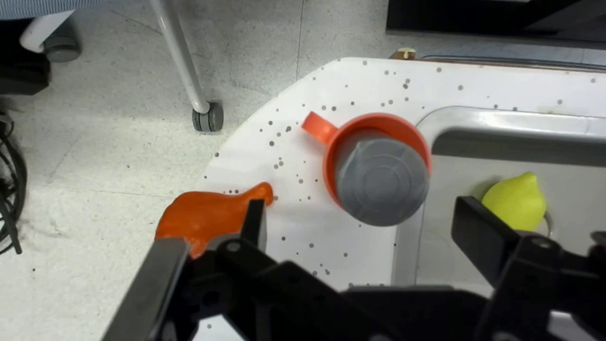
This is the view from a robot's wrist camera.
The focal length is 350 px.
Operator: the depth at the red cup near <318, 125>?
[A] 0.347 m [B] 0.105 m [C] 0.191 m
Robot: [C] 0.191 m
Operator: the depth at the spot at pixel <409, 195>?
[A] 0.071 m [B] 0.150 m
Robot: [B] 0.150 m
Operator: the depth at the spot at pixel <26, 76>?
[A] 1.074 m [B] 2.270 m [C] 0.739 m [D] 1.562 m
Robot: [C] 0.739 m
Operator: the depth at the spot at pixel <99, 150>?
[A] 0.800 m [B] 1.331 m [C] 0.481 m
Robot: [A] 0.800 m
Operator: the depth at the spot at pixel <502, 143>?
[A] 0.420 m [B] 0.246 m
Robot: [B] 0.246 m
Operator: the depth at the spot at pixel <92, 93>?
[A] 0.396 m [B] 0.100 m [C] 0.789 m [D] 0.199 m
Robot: [C] 0.789 m
